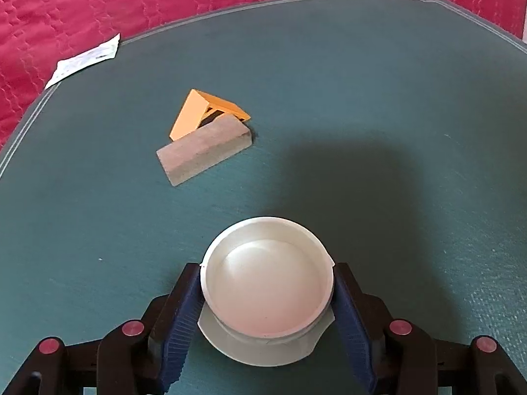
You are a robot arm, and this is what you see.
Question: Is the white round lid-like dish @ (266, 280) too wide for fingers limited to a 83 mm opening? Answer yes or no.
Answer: no

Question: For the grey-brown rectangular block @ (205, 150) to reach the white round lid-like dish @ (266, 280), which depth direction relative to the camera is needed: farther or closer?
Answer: closer

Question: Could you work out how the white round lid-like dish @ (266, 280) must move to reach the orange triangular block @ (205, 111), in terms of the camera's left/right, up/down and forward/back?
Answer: 42 mm left, then 87 mm up, then 85 mm forward

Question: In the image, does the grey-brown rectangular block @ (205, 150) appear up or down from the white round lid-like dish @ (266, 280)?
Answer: up

